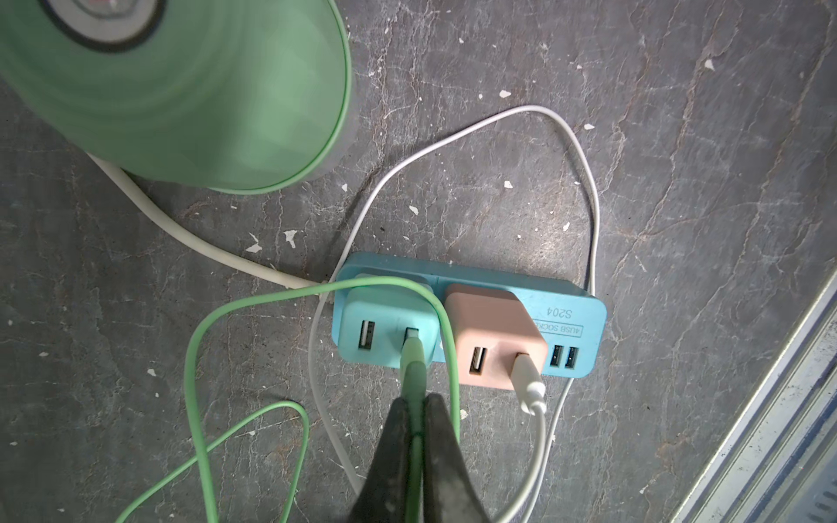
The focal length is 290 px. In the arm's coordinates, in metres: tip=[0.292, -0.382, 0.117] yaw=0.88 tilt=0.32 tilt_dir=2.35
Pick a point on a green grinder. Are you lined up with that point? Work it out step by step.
Green grinder: at (199, 91)
Spot straight below the gripper: (418, 415)
Error right in the picture: about -0.055 m
Error up in the picture: about 0.090 m
Picture right, in the arm's axes = (cos(yaw), sin(yaw)) = (cos(0.88), sin(0.88)) = (0.637, 0.771)
Picture up, in the arm's axes = (-sin(yaw), cos(yaw)) = (-0.771, 0.637)
Move = error right * picture right + error up * picture up = -0.055 * (0.637, 0.771) + 0.090 * (-0.771, 0.637) = (-0.104, 0.015) m
Target = tip + move = (0.292, -0.382) + (-0.104, 0.015) = (0.188, -0.367) m
Distance to move = sqrt((-0.104)^2 + 0.015^2) = 0.105 m
Lined up (within 0.02 m)? 0.105 >= 0.02, so no
